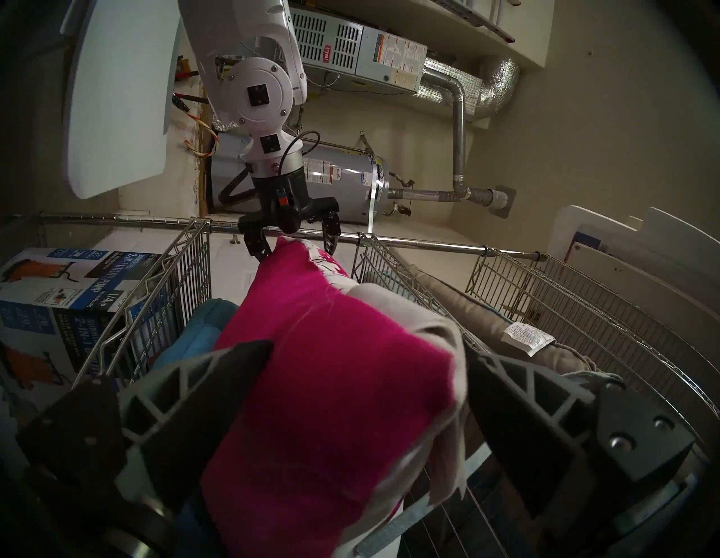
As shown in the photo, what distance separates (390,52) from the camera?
67.54 inches

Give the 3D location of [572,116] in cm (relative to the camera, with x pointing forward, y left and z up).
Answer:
(178.7, -167.7, 119.8)

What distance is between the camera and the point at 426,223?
3085 millimetres

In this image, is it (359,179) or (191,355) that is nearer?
(191,355)

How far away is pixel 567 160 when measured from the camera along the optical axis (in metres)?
1.859

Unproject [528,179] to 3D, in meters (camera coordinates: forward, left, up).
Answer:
(2.199, -1.489, 0.798)

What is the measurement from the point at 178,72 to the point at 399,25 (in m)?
1.756

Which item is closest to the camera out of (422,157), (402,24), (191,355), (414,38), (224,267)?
(191,355)

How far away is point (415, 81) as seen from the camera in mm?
1860

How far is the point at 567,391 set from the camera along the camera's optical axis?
0.202 feet

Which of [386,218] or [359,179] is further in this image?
[386,218]

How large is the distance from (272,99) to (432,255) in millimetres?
2070

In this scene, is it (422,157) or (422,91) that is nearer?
(422,91)

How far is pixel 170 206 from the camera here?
5.833 feet

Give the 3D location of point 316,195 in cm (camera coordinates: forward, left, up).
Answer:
(216.4, 31.4, 61.1)

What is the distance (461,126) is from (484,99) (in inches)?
19.37

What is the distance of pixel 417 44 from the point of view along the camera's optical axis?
172.9 cm

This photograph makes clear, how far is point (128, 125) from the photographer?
48.0 cm

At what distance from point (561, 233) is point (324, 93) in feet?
7.354

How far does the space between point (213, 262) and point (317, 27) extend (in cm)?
160.6

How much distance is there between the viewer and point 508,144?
240.6 cm

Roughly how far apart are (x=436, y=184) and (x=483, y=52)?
1337 mm

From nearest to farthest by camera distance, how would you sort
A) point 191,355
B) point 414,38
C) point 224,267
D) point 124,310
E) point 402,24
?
point 124,310, point 191,355, point 224,267, point 402,24, point 414,38
